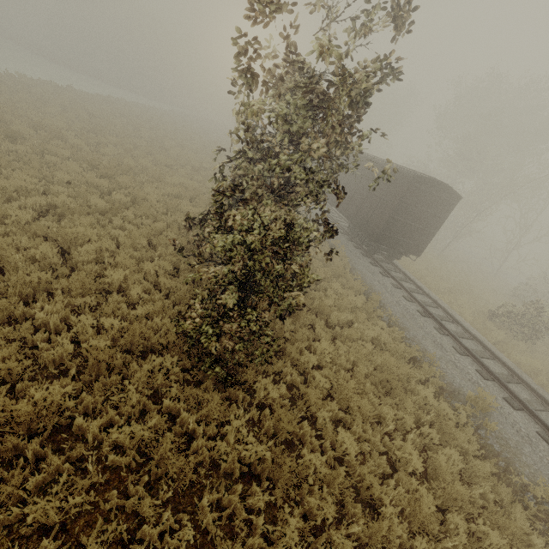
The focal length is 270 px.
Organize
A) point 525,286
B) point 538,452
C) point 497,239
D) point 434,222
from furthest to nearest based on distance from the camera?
point 497,239 > point 525,286 > point 434,222 > point 538,452

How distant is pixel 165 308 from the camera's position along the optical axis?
21.1ft

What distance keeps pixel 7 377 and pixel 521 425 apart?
38.7ft

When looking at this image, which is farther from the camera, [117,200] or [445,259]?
[445,259]

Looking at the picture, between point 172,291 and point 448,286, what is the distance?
17.5m

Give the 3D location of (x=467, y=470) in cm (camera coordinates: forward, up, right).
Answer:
(621, -443, 437)

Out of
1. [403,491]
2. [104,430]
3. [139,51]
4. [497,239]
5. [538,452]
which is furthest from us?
[139,51]

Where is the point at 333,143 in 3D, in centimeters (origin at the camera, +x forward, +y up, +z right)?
(600, 286, 128)

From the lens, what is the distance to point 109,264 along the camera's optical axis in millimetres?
7406

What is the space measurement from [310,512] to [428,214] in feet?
46.5

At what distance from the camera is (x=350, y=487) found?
5.09 m

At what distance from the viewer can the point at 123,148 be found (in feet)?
53.6

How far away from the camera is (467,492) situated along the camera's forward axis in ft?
16.6

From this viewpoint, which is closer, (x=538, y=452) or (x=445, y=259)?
(x=538, y=452)

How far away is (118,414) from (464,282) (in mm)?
24128

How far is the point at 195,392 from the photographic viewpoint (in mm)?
5133

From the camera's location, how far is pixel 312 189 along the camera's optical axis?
14.4 feet

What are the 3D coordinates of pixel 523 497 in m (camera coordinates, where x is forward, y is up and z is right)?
(6.13, -4.99, 5.56)

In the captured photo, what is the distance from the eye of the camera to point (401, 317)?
1100 centimetres

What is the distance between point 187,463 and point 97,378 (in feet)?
7.73

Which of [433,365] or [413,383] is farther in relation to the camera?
[433,365]

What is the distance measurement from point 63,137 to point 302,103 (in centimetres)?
1491

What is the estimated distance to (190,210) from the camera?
12.4 m
